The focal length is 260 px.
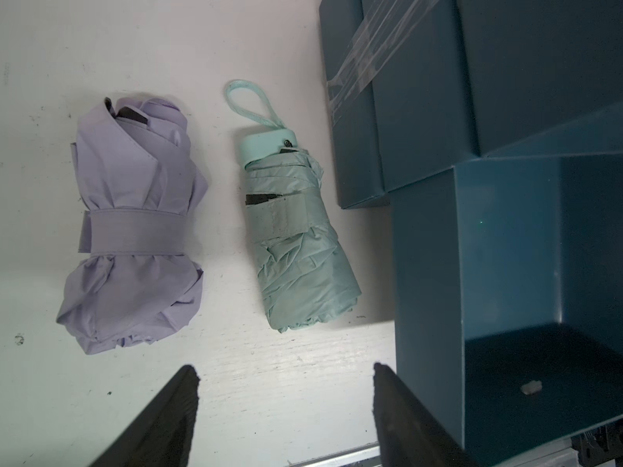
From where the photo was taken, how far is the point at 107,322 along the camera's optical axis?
0.157m

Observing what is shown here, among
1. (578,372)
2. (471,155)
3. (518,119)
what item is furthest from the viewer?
(578,372)

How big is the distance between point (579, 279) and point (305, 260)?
0.246m

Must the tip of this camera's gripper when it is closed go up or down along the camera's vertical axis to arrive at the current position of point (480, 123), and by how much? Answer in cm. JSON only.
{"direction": "up", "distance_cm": 9.9}

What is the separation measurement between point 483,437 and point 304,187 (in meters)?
0.194

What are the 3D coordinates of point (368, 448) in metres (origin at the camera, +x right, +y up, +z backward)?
(0.056, -0.204, -0.273)

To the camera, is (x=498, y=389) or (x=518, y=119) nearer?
(x=518, y=119)

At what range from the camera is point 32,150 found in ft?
0.632

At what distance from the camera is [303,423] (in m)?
0.252

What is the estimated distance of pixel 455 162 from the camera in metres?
0.143

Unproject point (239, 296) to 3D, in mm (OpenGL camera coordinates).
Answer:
(-68, -55, -239)

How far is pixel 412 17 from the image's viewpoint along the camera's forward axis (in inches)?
6.33

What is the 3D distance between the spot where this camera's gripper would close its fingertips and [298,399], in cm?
18.6

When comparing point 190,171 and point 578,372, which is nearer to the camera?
point 190,171

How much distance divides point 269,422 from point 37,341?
0.201 meters

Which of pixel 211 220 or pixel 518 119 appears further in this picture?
pixel 211 220

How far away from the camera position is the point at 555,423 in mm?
181

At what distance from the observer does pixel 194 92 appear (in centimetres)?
23.8

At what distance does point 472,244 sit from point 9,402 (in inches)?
15.05

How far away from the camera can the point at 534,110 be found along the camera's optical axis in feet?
0.364

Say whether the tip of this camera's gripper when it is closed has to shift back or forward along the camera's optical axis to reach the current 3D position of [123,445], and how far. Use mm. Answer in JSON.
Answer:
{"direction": "back", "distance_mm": 40}

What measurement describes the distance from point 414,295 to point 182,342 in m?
0.192

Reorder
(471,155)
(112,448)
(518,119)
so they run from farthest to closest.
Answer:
(471,155) → (518,119) → (112,448)

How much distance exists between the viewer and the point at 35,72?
0.196 m

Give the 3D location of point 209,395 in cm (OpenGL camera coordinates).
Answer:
(-9.1, -13.4, -22.6)

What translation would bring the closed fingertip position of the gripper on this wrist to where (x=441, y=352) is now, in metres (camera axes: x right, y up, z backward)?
(0.085, -0.018, -0.070)

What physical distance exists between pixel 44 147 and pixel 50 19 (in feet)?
0.346
